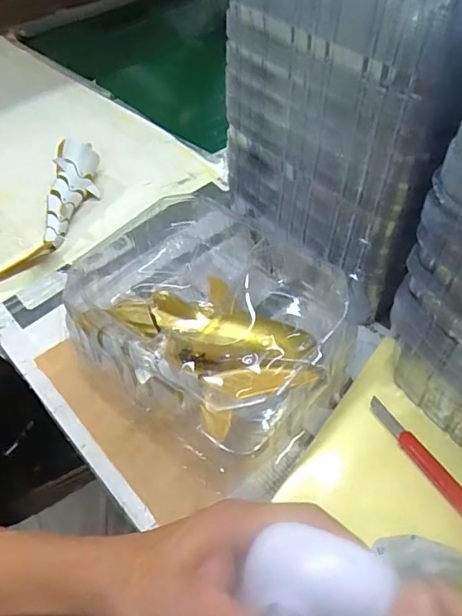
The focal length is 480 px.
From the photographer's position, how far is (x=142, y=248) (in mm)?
522

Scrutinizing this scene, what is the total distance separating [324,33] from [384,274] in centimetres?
18.4

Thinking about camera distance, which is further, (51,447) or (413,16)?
(51,447)

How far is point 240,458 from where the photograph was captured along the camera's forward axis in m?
0.36

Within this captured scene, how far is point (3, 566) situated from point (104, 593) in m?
0.07

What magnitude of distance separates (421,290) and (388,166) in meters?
0.09

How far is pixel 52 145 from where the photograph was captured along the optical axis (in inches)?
27.36

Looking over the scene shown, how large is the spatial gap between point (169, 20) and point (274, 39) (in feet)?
2.63

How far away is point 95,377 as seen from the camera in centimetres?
40.9

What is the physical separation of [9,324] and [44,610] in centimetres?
26.6

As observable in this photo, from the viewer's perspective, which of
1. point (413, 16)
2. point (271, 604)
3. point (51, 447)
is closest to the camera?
point (271, 604)

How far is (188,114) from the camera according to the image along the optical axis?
140.2 centimetres

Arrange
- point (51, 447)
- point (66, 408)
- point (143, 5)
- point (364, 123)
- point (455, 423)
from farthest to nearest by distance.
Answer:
point (143, 5) > point (51, 447) > point (66, 408) > point (455, 423) > point (364, 123)

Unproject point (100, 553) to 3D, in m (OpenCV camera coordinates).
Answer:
(-0.075, 0.141, 0.274)

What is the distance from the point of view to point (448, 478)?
352 millimetres

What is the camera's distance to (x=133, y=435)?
0.39 metres

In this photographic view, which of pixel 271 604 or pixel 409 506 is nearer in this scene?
pixel 271 604

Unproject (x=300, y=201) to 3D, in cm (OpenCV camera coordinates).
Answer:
(5.9, -9.0, 41.0)

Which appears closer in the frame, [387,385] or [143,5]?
[387,385]

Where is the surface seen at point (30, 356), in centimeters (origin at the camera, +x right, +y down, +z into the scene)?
(-18.5, 4.4, 43.7)

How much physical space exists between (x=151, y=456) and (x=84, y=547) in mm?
97

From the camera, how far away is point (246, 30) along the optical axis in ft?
1.18

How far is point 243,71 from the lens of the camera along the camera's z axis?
38.4 cm
